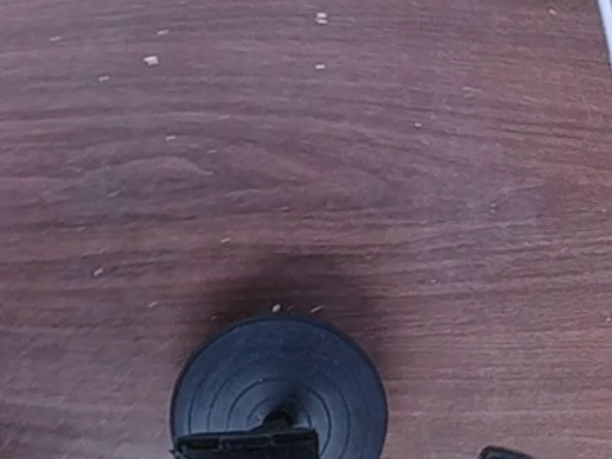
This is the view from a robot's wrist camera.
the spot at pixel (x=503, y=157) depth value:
355 mm
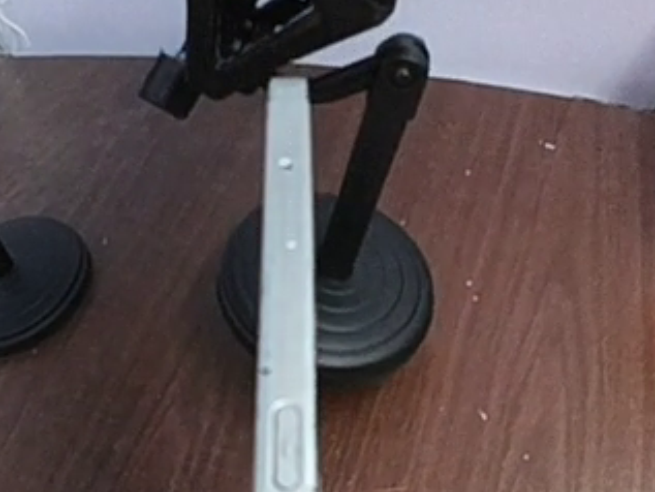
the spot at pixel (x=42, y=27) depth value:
712 mm
